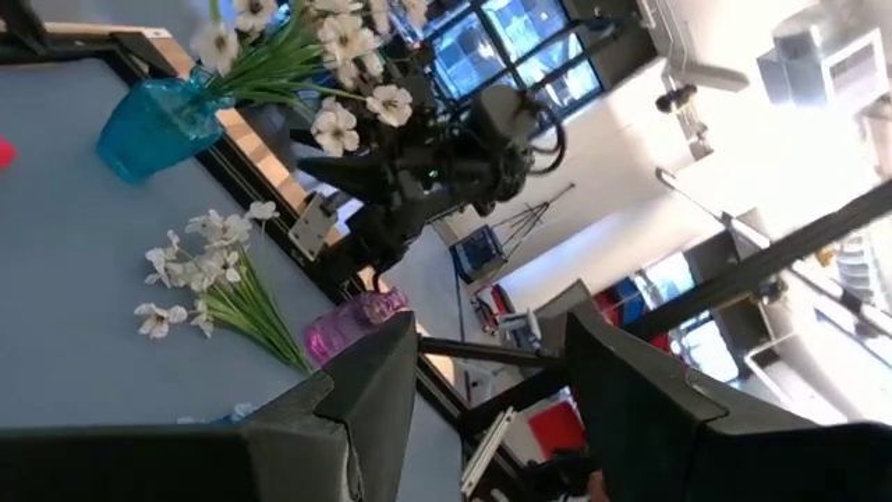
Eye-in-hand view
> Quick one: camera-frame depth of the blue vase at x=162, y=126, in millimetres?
about 405 mm
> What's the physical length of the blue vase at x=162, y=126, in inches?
about 4.9 in
